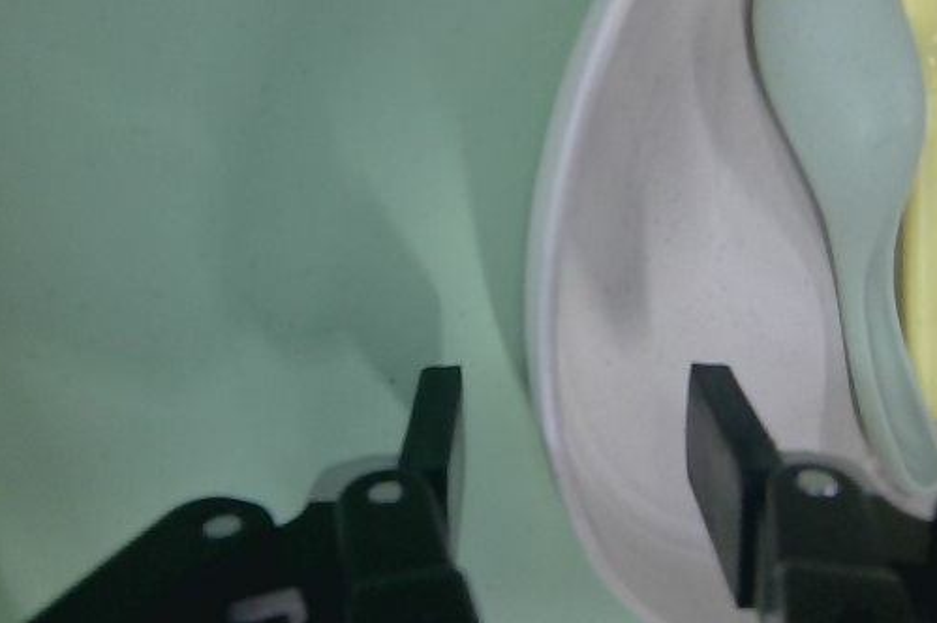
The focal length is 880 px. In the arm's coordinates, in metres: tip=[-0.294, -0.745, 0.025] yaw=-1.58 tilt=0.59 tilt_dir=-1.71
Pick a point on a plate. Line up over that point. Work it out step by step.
Plate: at (652, 248)
Spot straight below the gripper: (520, 376)
Gap right in the image ≈ 0.033 m
Gap up in the image ≈ 0.021 m
Image right, in the arm's axes = (cos(yaw), sin(yaw)) = (cos(-1.58), sin(-1.58)) = (-0.009, -1.000)
Image up, in the arm's axes = (-sin(yaw), cos(yaw)) = (1.000, -0.009)
Move = gap right × image right + gap up × image up = 0.033 × (-0.009, -1.000) + 0.021 × (1.000, -0.009) = (0.021, -0.033) m
Target = tip + move = (-0.294, -0.745) + (0.021, -0.033) = (-0.273, -0.778) m
Length of the move = √(0.021² + (-0.033)²) = 0.039 m
Lined up already (within 0.02 m)? 0.039 ≥ 0.02, so no
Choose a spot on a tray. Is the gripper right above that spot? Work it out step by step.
Tray: at (183, 132)
Spot straight below the gripper: (520, 376)
Gap right in the image ≈ -0.058 m
Gap up in the image ≈ 0.056 m
Image right, in the arm's axes = (cos(yaw), sin(yaw)) = (cos(-1.58), sin(-1.58)) = (-0.009, -1.000)
Image up, in the arm's axes = (-sin(yaw), cos(yaw)) = (1.000, -0.009)
Move = gap right × image right + gap up × image up = -0.058 × (-0.009, -1.000) + 0.056 × (1.000, -0.009) = (0.057, 0.057) m
Target = tip + move = (-0.294, -0.745) + (0.057, 0.057) = (-0.237, -0.688) m
Length of the move = √(0.057² + 0.057²) = 0.081 m
Lined up (within 0.02 m)? 0.081 ≥ 0.02, so no
